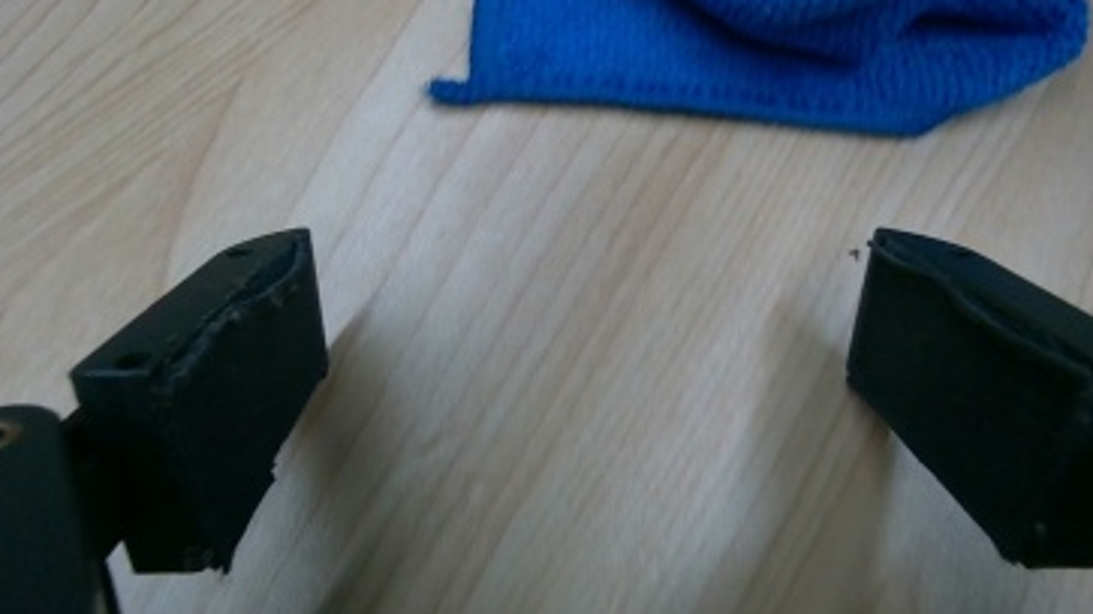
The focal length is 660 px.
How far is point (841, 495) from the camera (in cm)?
9.2
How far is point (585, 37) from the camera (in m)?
0.124
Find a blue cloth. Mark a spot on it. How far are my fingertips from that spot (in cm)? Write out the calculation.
Where the fingertips would meet: pixel (603, 294), depth ≈ 11.2 cm
Blue cloth: pixel (847, 25), depth ≈ 11.5 cm
Ahead = object depth - fingertip depth = 11.5 - 11.2 = 0.3 cm
Right of the fingertips ≈ 4.4 cm
Down from the fingertips ≈ -4.8 cm
Distance = √(ahead² + right² + down²) = √(0.3² + 4.4² + (-4.8)²) = 6.5 cm
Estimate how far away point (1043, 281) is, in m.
0.106
